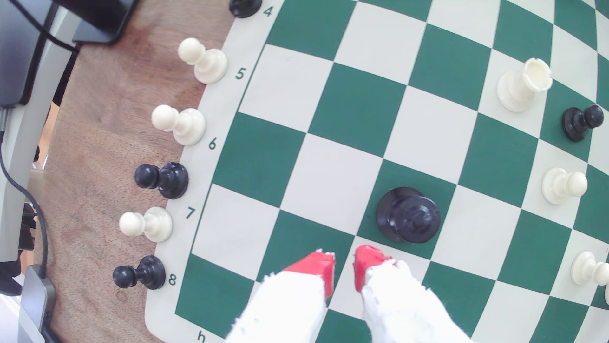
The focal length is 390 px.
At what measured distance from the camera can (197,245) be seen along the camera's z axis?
186 mm

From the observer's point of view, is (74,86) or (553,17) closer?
(553,17)

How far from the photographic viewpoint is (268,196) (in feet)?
0.600

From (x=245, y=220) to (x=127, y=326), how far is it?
10.5 cm

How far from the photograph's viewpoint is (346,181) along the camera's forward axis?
17.9cm

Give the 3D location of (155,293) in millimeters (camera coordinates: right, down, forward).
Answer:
(-89, 62, 188)

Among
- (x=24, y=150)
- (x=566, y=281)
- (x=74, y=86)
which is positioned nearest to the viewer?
(x=566, y=281)

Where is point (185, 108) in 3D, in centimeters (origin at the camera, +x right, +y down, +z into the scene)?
(-7.0, -3.7, 19.2)

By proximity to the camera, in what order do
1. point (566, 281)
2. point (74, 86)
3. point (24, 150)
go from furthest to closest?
point (24, 150) → point (74, 86) → point (566, 281)

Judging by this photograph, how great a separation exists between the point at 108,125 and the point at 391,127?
15.9 cm

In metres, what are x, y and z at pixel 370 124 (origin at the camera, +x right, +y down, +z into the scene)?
(0.024, -0.025, 0.179)

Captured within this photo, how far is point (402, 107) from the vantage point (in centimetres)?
17.8

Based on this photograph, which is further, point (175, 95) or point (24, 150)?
point (24, 150)

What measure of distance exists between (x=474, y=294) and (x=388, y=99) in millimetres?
103

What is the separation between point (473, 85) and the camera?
175 mm

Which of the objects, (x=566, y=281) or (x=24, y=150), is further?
(x=24, y=150)

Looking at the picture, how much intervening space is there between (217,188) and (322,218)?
5.3cm

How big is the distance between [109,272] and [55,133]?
0.339 feet

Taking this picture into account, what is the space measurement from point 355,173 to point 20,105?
273 mm

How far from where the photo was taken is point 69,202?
0.200 meters

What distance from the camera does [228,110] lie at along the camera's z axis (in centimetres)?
18.8

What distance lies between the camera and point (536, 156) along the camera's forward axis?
0.169m

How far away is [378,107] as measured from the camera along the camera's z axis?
0.588 feet
